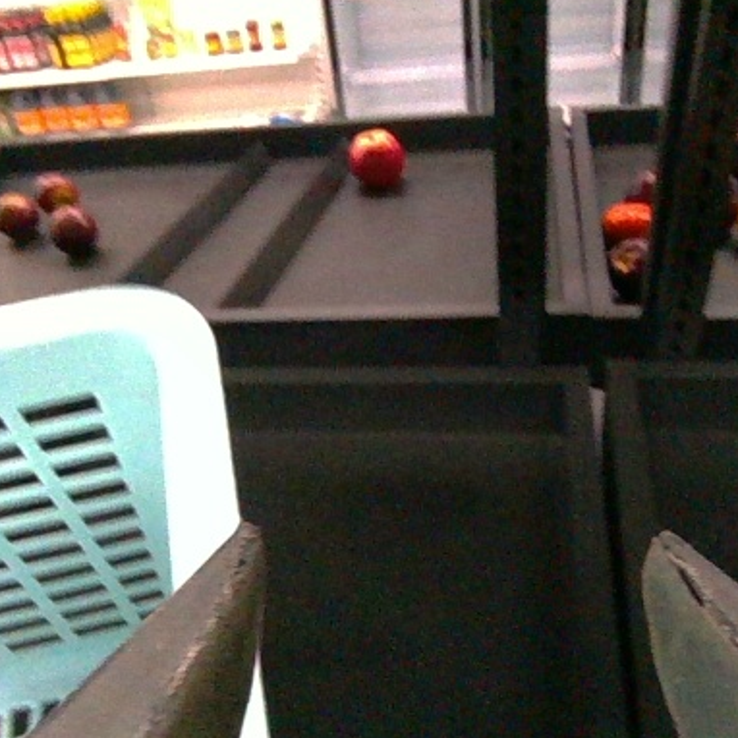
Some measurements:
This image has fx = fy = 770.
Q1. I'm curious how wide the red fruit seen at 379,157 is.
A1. The red fruit seen at 379,157 has a width of 10 centimetres.

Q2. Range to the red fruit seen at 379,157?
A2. In camera coordinates, the red fruit seen at 379,157 has a depth of 138 centimetres.

